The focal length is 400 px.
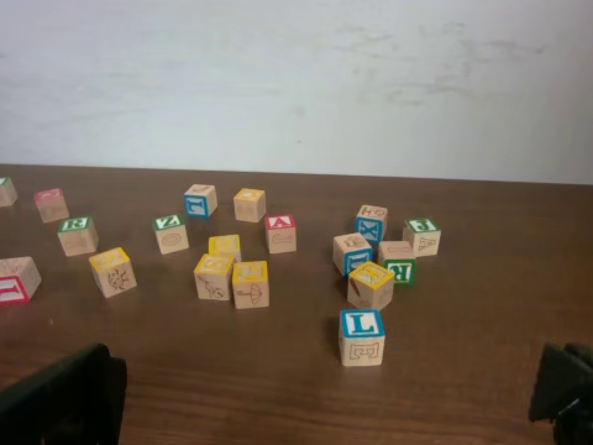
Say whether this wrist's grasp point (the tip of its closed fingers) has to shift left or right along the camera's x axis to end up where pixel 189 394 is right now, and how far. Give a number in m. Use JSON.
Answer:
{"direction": "left", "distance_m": 0.079}

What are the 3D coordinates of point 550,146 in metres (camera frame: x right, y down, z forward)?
(0.366, -0.110, 0.561)

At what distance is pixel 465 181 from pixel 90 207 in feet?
1.771

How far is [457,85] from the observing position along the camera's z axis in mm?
539

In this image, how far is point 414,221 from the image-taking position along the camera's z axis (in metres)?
0.435

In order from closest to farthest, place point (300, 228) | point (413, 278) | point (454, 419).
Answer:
point (454, 419), point (413, 278), point (300, 228)

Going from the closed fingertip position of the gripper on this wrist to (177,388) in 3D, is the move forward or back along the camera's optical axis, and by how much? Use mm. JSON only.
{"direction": "forward", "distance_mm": 199}

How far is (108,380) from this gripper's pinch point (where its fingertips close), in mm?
43

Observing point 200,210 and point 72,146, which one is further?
point 72,146

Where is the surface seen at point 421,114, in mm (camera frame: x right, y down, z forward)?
(180, -154, 566)

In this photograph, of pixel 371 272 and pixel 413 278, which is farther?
pixel 413 278

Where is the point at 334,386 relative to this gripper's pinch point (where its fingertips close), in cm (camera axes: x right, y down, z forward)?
(2.5, 8.5, 19.6)

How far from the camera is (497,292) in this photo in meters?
0.377

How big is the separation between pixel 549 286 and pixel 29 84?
0.754 meters

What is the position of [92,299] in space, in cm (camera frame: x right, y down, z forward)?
(-19.2, 7.3, 38.2)

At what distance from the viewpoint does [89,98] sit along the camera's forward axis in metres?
0.623

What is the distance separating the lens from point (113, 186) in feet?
2.000

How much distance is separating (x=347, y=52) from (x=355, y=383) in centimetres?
42.8

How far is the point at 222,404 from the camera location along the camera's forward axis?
28.1 centimetres

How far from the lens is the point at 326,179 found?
61.3 cm

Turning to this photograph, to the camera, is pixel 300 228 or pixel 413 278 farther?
pixel 300 228

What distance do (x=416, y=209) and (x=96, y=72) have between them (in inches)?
19.90

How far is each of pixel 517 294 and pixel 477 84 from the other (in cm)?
30.5

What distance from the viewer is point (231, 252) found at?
396 mm

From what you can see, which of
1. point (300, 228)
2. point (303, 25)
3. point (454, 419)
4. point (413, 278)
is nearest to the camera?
point (454, 419)

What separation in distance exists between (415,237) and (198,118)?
0.379 m

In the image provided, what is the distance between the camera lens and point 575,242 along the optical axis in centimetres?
44.7
